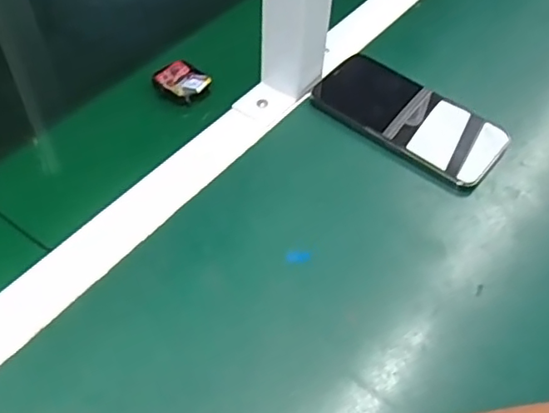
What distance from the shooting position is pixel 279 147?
47.9 centimetres

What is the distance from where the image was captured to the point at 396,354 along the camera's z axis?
37.9cm

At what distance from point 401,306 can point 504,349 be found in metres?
0.07

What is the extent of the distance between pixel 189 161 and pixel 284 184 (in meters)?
0.08

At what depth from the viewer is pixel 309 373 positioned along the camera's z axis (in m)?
0.37

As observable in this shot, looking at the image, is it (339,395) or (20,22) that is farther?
(20,22)

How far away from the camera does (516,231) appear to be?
1.440ft

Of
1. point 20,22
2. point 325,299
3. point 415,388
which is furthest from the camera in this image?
point 20,22

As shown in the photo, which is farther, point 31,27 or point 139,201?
point 31,27

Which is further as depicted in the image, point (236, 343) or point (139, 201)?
point (139, 201)

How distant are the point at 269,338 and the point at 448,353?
0.380ft

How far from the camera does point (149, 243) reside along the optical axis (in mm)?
416

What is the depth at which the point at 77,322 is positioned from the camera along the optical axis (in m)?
0.38

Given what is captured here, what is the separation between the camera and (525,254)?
1.403 ft

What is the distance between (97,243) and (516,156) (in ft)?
1.08

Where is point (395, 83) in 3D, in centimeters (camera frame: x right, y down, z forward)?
(10.6, -10.7, 52.7)

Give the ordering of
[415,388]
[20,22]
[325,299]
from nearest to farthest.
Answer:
[415,388], [325,299], [20,22]

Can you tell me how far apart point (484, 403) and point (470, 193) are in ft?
0.55

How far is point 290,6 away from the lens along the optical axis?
1.499 ft

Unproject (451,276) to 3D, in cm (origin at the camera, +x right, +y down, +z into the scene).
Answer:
(12.4, 4.9, 41.4)

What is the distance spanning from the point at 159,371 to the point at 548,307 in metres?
0.27

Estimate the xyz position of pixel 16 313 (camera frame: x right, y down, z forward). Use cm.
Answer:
(-16.2, 6.7, 37.6)

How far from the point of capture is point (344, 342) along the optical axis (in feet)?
1.25
